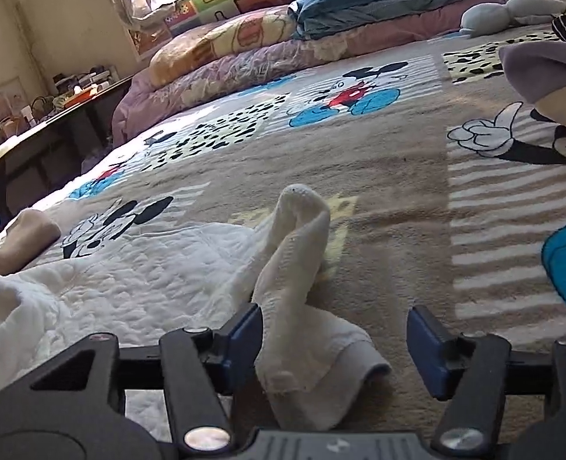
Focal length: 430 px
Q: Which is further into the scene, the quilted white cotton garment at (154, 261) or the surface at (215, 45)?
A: the surface at (215, 45)
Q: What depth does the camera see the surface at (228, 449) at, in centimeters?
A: 5.8 cm
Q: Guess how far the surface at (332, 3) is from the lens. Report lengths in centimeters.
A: 114.8 cm
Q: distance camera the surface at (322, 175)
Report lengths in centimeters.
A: 45.0 cm
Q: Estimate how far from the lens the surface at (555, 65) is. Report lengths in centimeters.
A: 29.6 cm
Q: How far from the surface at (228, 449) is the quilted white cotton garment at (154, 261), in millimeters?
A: 349 mm
